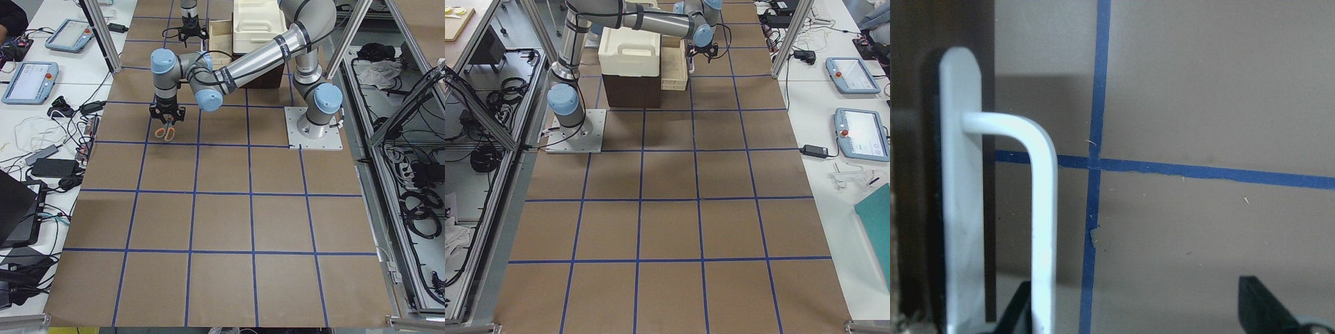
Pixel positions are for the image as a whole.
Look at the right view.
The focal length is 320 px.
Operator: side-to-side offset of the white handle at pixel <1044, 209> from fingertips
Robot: left: 4.0 cm
